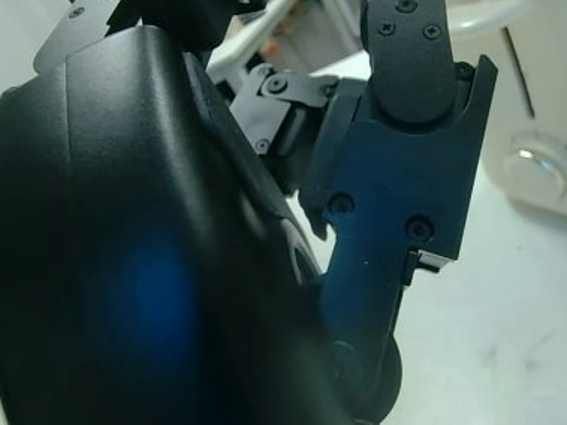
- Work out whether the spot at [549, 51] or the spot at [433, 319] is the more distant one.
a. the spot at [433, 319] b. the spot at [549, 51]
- a
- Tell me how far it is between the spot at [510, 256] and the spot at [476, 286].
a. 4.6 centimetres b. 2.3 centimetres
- b
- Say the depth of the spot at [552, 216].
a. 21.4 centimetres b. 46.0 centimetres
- a
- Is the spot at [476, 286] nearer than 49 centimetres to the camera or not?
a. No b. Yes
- b
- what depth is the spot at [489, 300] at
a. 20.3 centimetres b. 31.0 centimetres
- a
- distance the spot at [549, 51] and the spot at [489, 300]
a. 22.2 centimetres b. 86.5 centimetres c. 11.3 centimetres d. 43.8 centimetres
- c
